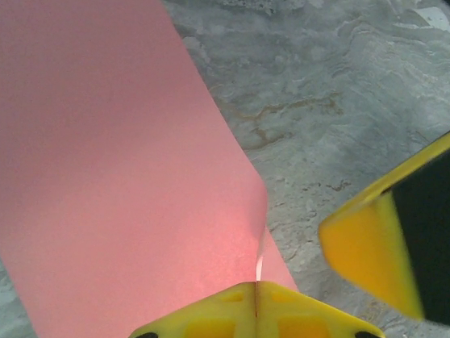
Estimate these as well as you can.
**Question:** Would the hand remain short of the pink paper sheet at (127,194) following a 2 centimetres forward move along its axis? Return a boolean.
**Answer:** True

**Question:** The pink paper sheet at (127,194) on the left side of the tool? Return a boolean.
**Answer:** True

